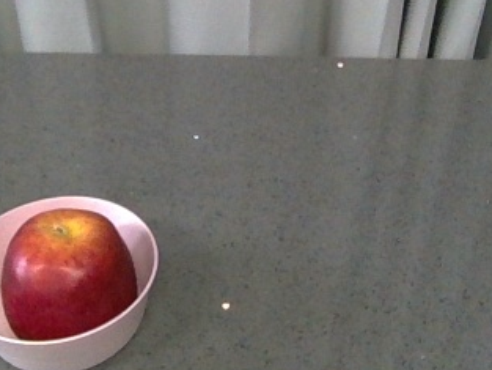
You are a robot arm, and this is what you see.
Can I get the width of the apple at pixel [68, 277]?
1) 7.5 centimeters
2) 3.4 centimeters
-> 1)
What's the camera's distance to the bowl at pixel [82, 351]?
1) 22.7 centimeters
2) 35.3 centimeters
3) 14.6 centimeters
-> 2)
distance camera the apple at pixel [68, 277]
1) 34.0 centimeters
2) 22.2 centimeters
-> 1)
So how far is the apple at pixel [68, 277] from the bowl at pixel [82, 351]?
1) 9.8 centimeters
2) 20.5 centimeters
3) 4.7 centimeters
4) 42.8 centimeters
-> 3)
